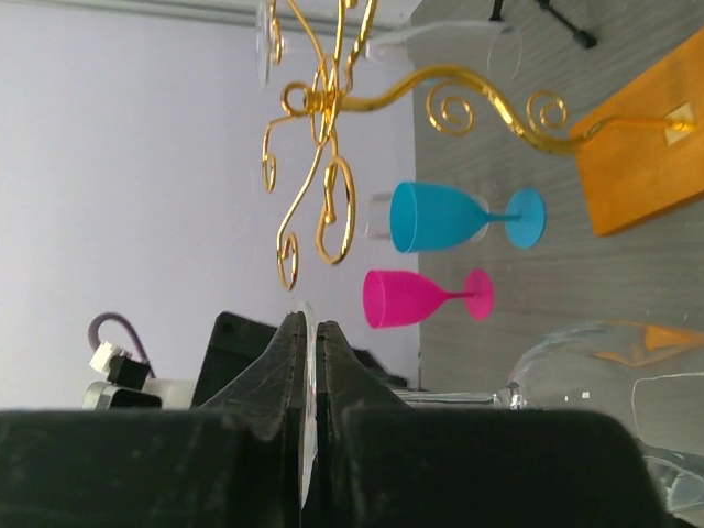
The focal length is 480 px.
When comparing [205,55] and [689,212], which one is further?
[205,55]

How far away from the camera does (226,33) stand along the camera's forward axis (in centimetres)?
87.2

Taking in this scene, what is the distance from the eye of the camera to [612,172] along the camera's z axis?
460 millimetres

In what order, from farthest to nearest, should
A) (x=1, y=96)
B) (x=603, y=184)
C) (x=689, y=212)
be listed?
1. (x=1, y=96)
2. (x=603, y=184)
3. (x=689, y=212)

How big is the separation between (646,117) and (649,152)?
0.039m

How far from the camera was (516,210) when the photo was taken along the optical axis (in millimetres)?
621

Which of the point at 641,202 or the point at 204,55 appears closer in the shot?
the point at 641,202

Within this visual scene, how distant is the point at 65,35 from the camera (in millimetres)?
786

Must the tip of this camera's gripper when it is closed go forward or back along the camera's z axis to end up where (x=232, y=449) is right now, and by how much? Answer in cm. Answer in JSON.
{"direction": "back", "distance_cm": 11.4}

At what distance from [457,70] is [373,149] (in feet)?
2.049

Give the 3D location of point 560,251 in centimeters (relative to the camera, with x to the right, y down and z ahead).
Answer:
(23.4, -1.4, 55.1)

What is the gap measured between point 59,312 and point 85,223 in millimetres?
157

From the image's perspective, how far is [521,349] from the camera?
0.616m

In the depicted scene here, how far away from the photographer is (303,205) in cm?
90.2

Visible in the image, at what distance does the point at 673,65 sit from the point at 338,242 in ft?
1.983

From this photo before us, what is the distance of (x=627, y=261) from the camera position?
1.539 feet

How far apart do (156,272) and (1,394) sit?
31.3cm

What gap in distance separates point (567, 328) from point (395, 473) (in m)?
0.558

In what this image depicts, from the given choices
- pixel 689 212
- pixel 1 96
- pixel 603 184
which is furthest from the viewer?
pixel 1 96

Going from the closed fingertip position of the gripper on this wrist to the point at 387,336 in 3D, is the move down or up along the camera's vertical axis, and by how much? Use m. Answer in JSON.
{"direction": "down", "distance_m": 0.123}

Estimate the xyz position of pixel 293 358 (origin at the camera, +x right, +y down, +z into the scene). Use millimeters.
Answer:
(-13, 20, 100)

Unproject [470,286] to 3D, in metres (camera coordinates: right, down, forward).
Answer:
(0.176, 0.034, 0.727)

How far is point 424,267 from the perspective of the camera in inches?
34.34

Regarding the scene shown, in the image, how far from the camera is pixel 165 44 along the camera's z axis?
0.837 meters

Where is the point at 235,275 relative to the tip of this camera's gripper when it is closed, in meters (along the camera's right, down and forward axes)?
(-0.202, 0.004, 0.712)

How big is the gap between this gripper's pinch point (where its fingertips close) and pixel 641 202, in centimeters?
39.4
